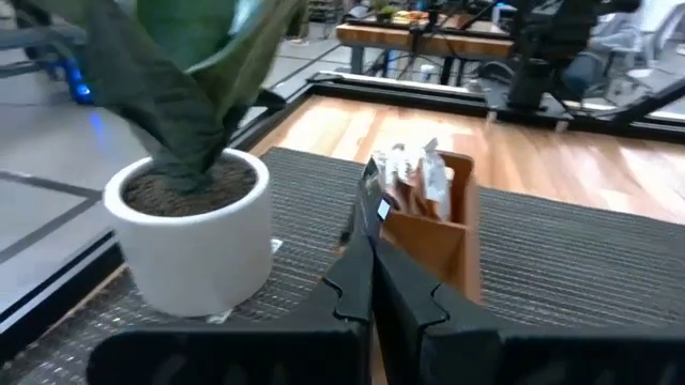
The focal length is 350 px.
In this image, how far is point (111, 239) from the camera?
0.834 ft

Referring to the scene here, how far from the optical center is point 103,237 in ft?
0.829

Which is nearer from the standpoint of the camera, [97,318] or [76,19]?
[76,19]

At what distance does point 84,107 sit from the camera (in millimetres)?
3017

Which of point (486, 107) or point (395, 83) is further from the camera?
point (395, 83)

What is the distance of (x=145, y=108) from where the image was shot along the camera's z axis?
164 millimetres

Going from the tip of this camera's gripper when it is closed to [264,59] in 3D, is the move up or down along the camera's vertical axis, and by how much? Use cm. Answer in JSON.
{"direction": "up", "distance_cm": 8.8}

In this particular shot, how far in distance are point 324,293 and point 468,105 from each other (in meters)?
0.593

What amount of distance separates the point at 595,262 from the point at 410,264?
0.283 meters

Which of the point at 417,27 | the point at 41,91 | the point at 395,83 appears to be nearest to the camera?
the point at 395,83

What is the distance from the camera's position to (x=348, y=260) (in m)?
0.084

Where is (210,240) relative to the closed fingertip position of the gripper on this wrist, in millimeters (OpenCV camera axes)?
(-85, 5, 82)

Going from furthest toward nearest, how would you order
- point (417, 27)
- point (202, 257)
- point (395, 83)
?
point (417, 27) > point (395, 83) > point (202, 257)

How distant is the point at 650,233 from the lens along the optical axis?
325mm

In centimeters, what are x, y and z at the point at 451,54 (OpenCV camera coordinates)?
(47.4, -63.7, 154.6)

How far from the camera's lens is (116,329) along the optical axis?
0.209 m

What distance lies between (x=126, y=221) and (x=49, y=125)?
3.322 metres

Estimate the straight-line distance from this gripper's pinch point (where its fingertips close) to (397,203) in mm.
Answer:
138

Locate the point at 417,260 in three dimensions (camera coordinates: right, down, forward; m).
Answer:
(0.052, 0.046, 0.246)

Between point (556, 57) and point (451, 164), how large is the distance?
36.1 cm

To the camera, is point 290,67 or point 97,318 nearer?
point 97,318

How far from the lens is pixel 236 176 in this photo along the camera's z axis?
232 millimetres

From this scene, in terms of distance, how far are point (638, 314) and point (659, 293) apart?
0.038 m

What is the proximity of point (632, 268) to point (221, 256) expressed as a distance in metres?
0.317

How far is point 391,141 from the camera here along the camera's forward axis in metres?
0.483

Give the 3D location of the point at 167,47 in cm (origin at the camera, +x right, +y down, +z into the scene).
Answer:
(-8.4, -7.0, 16.2)

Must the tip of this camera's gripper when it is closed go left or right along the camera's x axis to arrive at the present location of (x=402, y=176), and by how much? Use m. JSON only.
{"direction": "right", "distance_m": 0.030}
